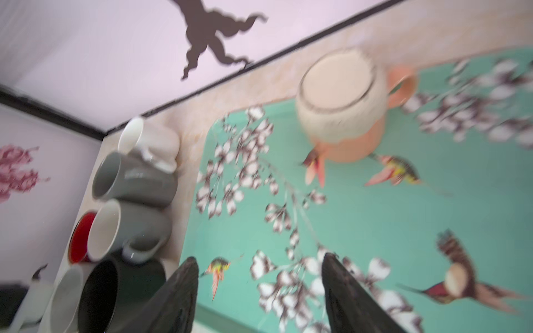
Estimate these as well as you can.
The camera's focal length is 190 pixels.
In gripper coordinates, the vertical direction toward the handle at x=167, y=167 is down.
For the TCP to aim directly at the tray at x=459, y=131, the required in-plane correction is 21.3 cm right and 2.5 cm up.
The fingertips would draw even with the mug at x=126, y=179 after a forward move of 19.4 cm.
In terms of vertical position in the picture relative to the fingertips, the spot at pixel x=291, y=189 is further up.
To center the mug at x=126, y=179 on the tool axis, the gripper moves 21.8 cm left and 7.4 cm down.
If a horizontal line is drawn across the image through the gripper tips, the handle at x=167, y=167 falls above it.
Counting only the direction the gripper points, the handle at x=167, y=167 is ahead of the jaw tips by 26.0 cm.
